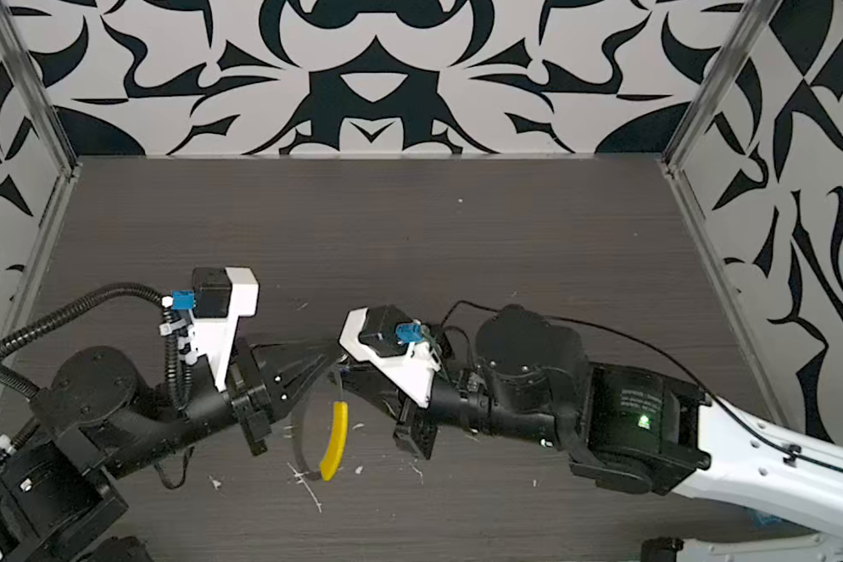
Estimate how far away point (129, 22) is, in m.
1.047
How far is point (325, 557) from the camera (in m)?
0.803
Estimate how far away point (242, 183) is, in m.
1.223
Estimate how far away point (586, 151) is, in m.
1.277
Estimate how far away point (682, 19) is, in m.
1.048
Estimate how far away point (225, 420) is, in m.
0.493
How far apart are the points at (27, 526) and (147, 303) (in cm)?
17.6
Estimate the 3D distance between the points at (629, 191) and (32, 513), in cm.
111.3
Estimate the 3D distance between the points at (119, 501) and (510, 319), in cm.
32.0
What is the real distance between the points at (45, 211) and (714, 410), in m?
1.128
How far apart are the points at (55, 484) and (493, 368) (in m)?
0.325
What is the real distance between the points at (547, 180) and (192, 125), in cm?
68.9
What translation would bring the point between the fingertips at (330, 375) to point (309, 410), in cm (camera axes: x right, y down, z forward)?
-2.0, 3.6, 1.2
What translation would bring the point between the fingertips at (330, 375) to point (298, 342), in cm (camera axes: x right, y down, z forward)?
-2.6, -4.0, -5.3
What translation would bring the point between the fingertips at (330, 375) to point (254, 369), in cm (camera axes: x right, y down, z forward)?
-5.8, -2.4, -8.4
